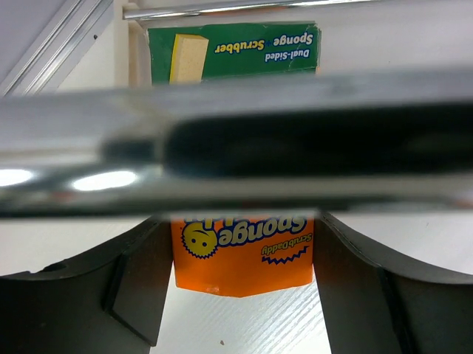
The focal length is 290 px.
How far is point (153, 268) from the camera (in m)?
0.11
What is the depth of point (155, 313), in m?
0.11
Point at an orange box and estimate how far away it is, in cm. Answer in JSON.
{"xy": [239, 257], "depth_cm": 13.0}
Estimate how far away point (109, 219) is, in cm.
22.1
